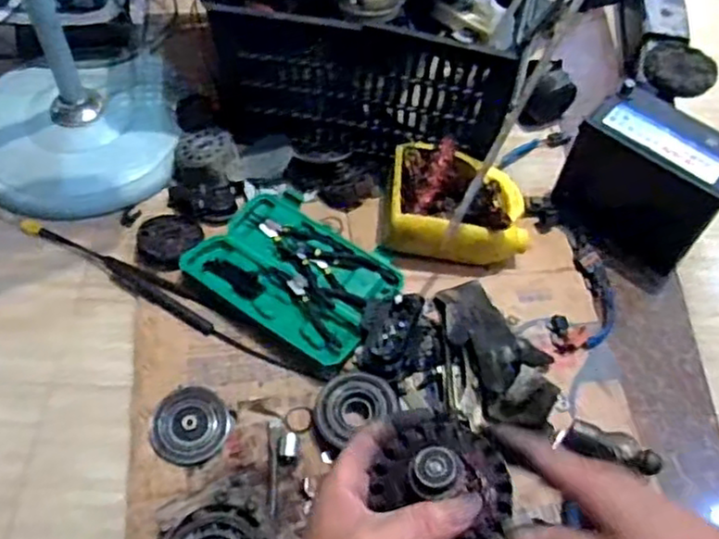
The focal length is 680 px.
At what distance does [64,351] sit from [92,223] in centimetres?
23.4

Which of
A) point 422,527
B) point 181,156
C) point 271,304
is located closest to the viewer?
point 422,527

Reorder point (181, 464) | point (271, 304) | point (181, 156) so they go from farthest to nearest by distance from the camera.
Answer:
point (181, 156), point (271, 304), point (181, 464)

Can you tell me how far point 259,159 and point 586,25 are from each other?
34.25 inches

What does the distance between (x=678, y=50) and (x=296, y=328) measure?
2.786ft

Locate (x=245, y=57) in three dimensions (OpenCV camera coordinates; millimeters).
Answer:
(-186, -344, 1108)

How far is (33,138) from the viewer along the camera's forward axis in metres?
1.154

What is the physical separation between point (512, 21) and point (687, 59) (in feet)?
1.199

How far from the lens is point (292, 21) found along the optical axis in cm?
105.4

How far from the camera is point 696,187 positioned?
0.996 metres

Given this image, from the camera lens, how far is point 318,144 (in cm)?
119.6

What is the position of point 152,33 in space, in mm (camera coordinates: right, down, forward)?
(-427, -486, 1405)

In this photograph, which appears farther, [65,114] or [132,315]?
[65,114]

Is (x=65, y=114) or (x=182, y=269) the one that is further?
(x=65, y=114)

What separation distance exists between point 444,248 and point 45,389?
1.991 ft

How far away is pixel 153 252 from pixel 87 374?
205 millimetres

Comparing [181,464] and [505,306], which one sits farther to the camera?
[505,306]

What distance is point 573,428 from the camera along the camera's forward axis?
3.123ft

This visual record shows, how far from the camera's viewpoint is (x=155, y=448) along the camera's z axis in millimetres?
914

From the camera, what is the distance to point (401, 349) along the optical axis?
3.109ft

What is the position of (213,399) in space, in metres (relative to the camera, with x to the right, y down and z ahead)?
(-0.204, 0.182, 0.952)

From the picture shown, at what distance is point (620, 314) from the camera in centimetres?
109.8

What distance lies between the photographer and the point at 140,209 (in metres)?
1.136
